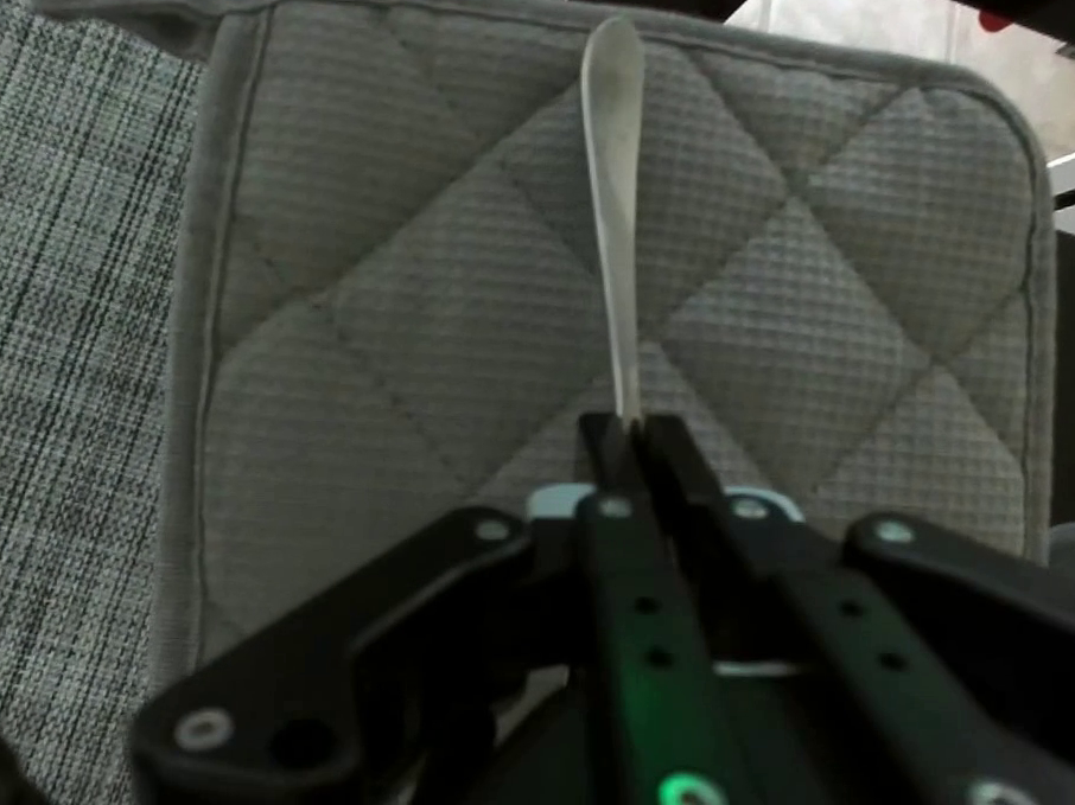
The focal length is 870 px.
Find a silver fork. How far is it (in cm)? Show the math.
Position in the image: (617, 153)
Opposite edges: (609, 350), (612, 17)
Size in the image = sqrt((612 - 609)**2 + (350 - 17)**2) = 333 px
True size ~ 7.1 cm
Distance from the camera = focal length * true size / size in the image = 870 * 7.1 / 333 = 18.5 cm
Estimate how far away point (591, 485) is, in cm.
14.8
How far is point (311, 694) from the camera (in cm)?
8.9
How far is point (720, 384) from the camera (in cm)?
19.4
